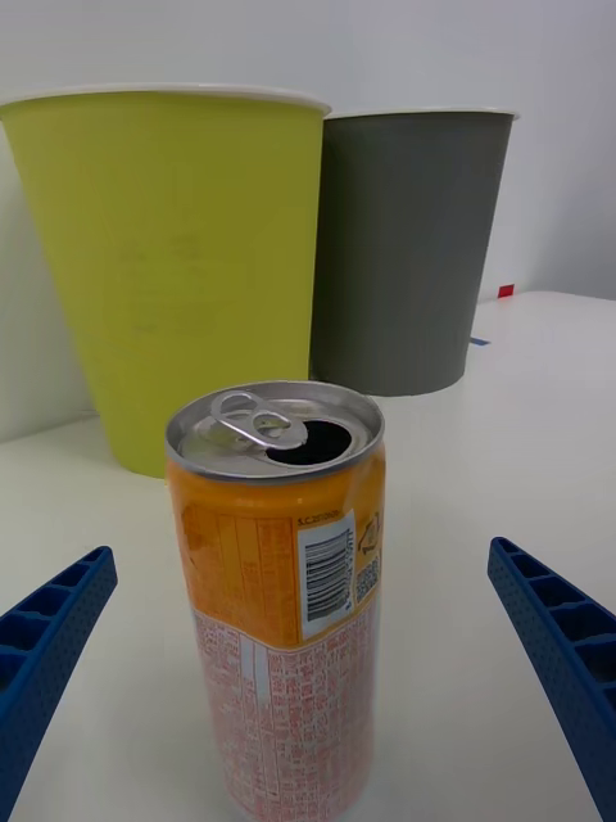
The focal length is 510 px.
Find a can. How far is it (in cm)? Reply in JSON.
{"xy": [280, 586], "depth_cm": 10.9}
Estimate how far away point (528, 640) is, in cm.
11.6
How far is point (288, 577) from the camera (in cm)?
10.8
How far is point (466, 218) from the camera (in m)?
0.41
